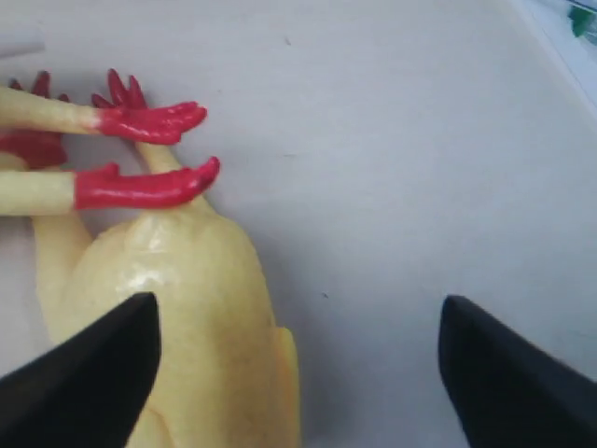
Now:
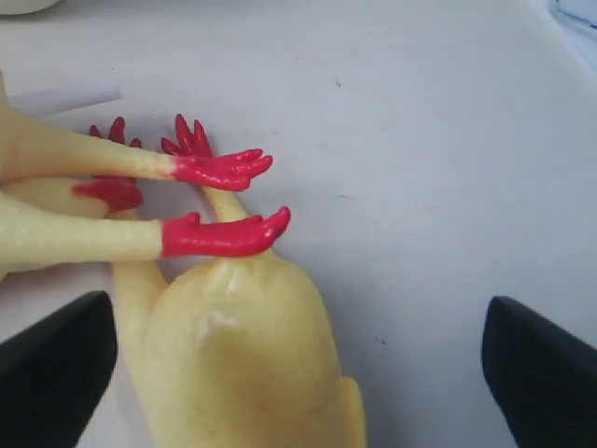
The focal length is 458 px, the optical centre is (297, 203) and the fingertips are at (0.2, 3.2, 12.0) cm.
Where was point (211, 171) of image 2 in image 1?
[139, 124]
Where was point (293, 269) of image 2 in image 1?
[225, 222]
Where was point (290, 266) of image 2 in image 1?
[223, 220]
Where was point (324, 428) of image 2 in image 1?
[253, 377]
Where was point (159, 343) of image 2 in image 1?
[78, 301]
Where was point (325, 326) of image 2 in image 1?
[257, 276]
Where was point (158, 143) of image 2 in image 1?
[88, 99]
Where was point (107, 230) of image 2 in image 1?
[11, 180]
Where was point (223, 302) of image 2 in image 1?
[145, 255]
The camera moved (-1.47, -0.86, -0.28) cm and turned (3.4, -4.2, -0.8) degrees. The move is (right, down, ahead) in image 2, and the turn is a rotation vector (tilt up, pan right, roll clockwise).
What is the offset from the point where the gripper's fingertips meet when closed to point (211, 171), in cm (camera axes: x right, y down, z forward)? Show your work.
In image 1: (139, 124)
Lens distortion: small
Corrected for the turn = (139, 124) rotated by (-3.4, 4.2, 0.8) degrees = (178, 151)
Disparity in x = 178 - 211 = -33 px
Pixels from centre = 178 - 297 = -119 px
Depth = (focal length * move right - pixels from centre * move ahead) / disparity = (458 * (-1.47) - (-119) * (-0.28)) / (-33) = (-673.26 - 33.32) / (-33) = -706.58 / (-33) = 21.4 cm
Right of the camera = (x - centre x) * depth / focal length = (211 - 297) * 21.4 / 458 = -4.0 cm
Down from the camera = (y - centre y) * depth / focal length = (171 - 203) * 21.4 / 458 = -1.5 cm
From the fingertips = (right, down, depth) - fingertips = (-4.0, -1.5, 21.4) - (0.2, 3.2, 12.0) = (-4.2, -4.7, 9.4) cm
Would closing now pinch that exact spot? no
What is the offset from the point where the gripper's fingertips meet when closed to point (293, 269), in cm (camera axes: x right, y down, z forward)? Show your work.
In image 1: (225, 222)
Lens distortion: small
Corrected for the turn = (225, 222) rotated by (-3.4, 4.2, 0.8) degrees = (258, 248)
Disparity in x = 258 - 293 = -35 px
Pixels from centre = 258 - 297 = -39 px
Depth = (focal length * move right - pixels from centre * move ahead) / disparity = (458 * (-1.47) - (-39) * (-0.28)) / (-35) = (-673.26 - 10.92) / (-35) = -684.18 / (-35) = 19.5 cm
Right of the camera = (x - centre x) * depth / focal length = (293 - 297) * 19.5 / 458 = -0.2 cm
Down from the camera = (y - centre y) * depth / focal length = (269 - 203) * 19.5 / 458 = 2.8 cm
From the fingertips = (right, down, depth) - fingertips = (-0.2, 2.8, 19.5) - (0.2, 3.2, 12.0) = (-0.4, -0.4, 7.5) cm
Would closing now pinch that exact spot? no
